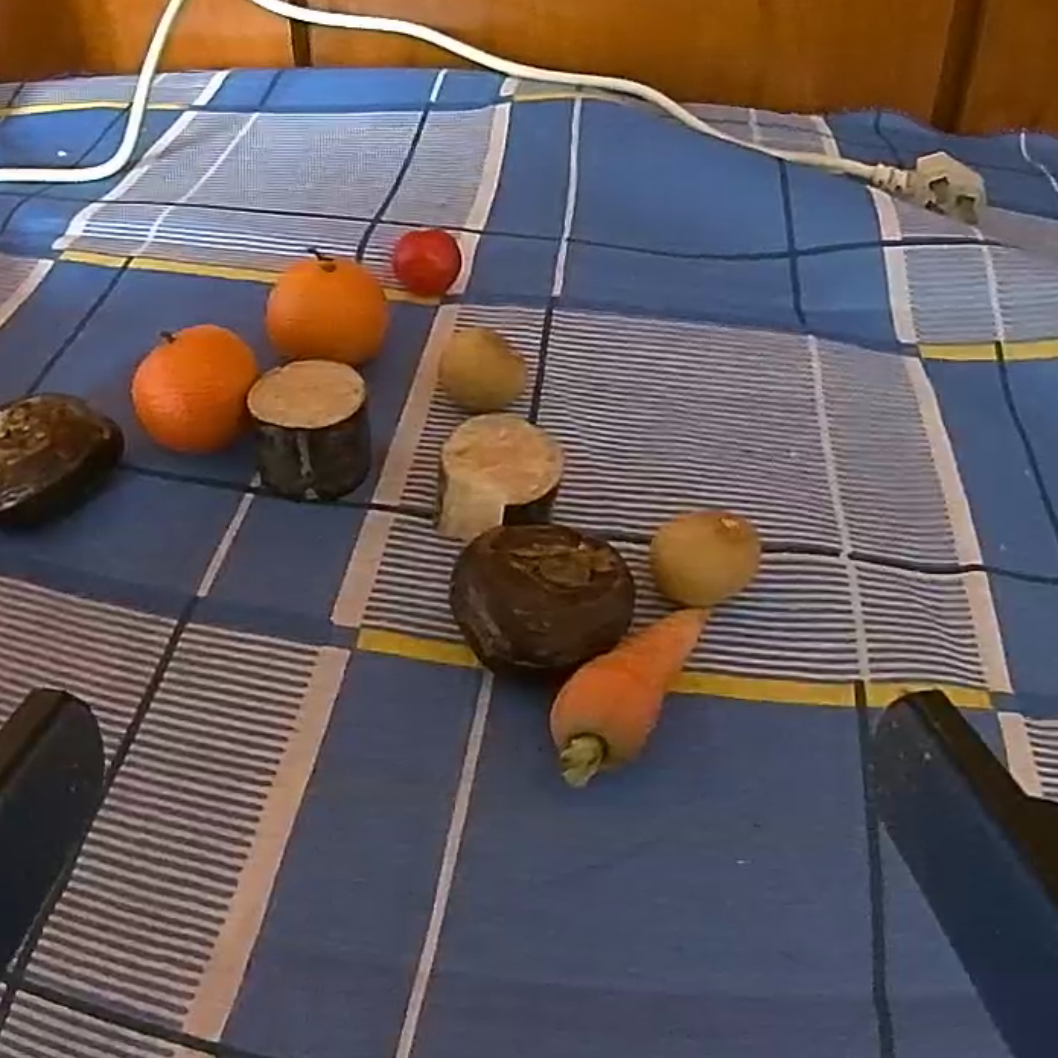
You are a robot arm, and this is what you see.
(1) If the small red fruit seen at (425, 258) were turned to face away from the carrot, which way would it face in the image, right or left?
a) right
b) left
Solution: b
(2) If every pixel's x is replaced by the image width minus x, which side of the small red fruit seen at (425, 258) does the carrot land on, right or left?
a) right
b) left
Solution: b
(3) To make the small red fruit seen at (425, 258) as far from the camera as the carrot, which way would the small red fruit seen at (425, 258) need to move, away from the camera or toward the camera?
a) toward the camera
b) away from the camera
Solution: a
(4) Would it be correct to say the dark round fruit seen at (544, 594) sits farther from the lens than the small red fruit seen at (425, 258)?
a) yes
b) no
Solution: b
